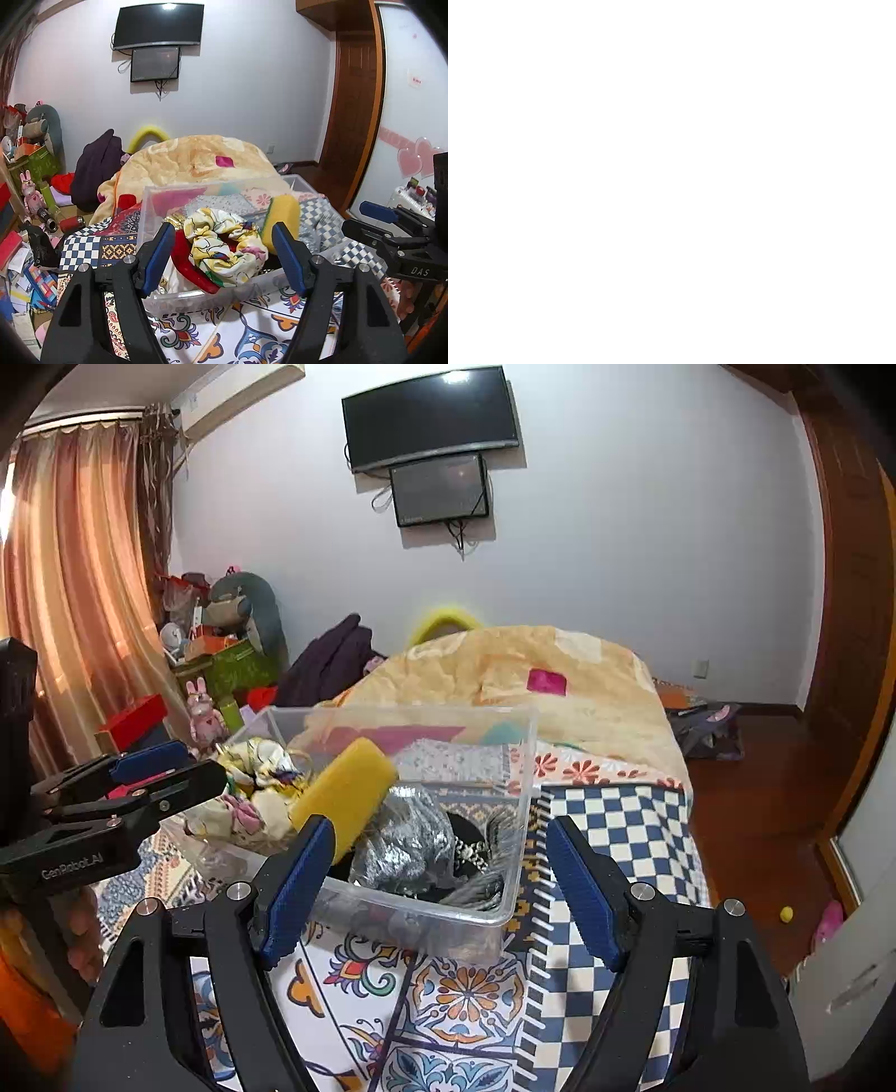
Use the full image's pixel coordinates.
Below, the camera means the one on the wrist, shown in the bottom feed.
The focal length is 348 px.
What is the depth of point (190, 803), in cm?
12.9
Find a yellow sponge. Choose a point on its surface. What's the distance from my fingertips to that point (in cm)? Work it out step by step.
Where the fingertips would meet: pixel (440, 830), depth ~ 12.9 cm
Yellow sponge: pixel (347, 795), depth ~ 17.0 cm
Forward = object depth - fingertip depth = 17.0 - 12.9 = 4.1 cm
Right of the fingertips ~ -4.7 cm
Down from the fingertips ~ -0.6 cm
Total distance = sqrt(forward**2 + right**2 + down**2) = sqrt(4.1**2 + (-4.7)**2 + (-0.6)**2) = 6.3 cm
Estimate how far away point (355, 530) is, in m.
1.385
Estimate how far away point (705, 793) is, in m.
1.033
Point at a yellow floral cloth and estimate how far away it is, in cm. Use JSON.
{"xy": [252, 756], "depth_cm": 21.1}
